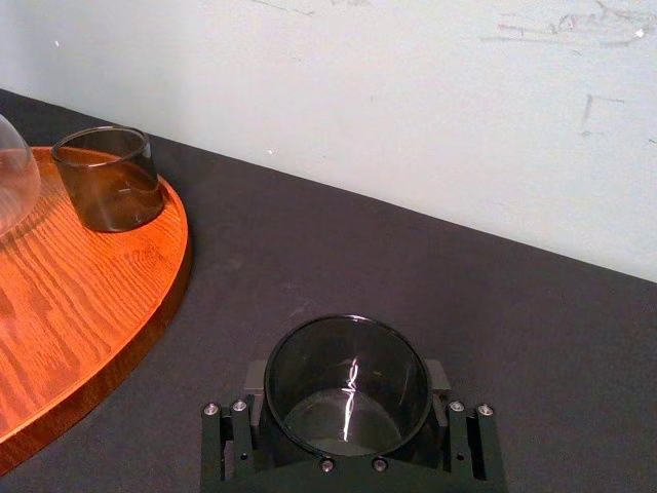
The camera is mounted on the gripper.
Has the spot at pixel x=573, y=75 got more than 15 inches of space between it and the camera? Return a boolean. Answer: false
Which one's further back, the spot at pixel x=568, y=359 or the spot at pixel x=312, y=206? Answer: the spot at pixel x=312, y=206
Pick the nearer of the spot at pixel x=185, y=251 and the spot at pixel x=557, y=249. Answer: the spot at pixel x=185, y=251
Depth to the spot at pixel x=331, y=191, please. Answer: 15.0 inches
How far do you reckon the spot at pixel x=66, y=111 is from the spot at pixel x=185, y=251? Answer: 15.0 inches
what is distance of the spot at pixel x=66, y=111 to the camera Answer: 20.3 inches
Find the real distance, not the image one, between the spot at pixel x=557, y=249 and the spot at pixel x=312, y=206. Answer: 8.2 inches
